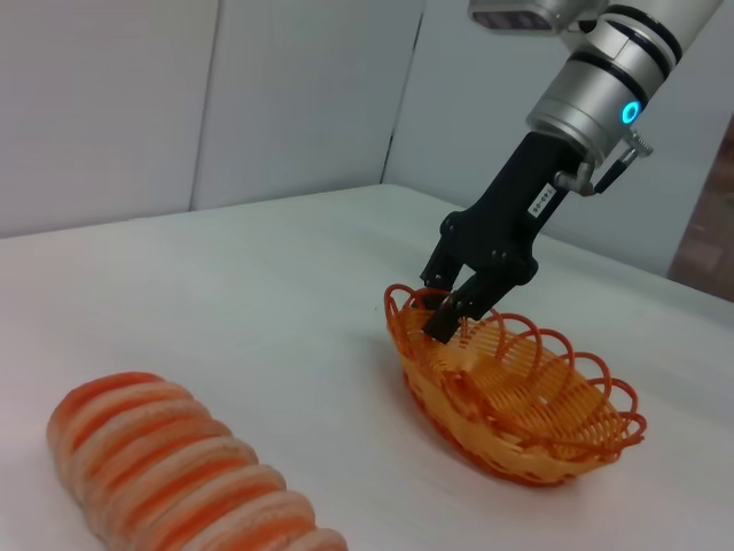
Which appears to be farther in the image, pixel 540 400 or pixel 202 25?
pixel 202 25

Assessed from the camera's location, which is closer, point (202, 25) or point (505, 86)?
point (202, 25)

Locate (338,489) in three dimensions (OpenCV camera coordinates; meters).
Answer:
(-0.009, 0.095, 0.316)

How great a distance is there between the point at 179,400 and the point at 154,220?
0.33 metres

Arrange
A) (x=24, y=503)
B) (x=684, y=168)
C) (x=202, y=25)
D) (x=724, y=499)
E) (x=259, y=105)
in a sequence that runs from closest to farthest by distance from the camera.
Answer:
(x=24, y=503)
(x=724, y=499)
(x=202, y=25)
(x=259, y=105)
(x=684, y=168)

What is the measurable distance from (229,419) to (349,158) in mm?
545

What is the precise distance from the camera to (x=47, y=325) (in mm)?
388

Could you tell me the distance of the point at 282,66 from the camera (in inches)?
26.29

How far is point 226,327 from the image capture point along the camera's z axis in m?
0.44

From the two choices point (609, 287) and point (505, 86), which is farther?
point (505, 86)

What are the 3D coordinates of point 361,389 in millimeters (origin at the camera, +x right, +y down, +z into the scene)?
(1, 64, 404)

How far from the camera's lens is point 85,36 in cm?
47.2

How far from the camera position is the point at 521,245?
0.39 meters

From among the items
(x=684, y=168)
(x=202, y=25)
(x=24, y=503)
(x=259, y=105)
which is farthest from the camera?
(x=684, y=168)

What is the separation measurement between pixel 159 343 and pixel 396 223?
0.41 m

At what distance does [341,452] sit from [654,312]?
44.5cm

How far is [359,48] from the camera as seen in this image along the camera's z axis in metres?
0.78

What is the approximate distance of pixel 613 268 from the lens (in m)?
0.80

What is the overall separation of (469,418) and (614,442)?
72 millimetres

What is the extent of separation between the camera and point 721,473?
41.3cm

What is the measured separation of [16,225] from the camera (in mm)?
483

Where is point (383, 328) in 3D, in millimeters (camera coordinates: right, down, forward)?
(17, 35, 490)

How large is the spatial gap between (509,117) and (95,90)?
522 millimetres
